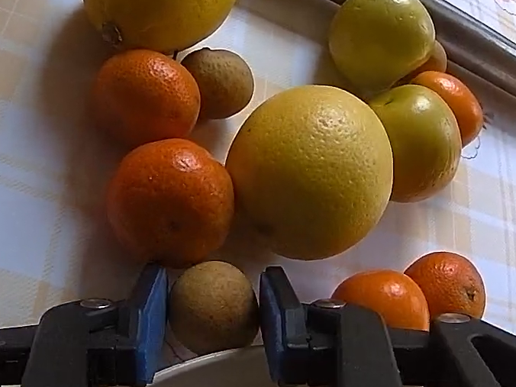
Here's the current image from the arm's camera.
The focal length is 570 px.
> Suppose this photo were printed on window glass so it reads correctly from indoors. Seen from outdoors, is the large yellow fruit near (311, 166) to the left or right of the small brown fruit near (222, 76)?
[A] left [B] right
A
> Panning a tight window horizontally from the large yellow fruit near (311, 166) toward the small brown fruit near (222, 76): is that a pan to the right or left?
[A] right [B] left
B
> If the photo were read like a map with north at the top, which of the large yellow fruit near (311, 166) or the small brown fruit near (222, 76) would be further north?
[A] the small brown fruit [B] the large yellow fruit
A
